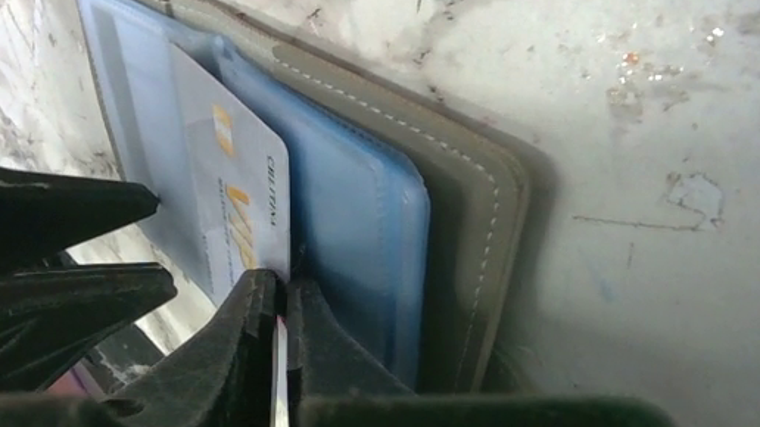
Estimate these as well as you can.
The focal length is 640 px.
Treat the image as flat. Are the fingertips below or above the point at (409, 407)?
above
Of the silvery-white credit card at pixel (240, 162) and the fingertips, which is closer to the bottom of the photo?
the fingertips
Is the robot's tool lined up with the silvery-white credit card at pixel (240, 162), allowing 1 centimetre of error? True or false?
false
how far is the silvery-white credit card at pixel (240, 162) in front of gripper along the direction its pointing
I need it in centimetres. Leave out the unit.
1.6
